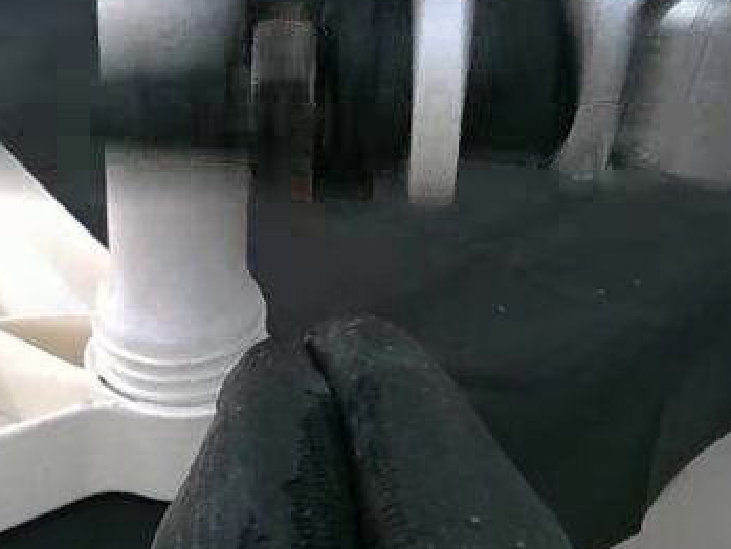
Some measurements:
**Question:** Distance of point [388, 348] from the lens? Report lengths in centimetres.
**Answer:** 8.4

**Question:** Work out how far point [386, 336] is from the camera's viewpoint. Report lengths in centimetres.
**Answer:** 8.7

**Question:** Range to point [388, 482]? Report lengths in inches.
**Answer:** 2.6

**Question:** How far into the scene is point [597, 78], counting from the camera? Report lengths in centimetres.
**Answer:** 20.4

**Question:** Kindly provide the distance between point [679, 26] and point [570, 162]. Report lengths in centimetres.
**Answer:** 3.8

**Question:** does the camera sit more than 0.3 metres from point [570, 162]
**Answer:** No

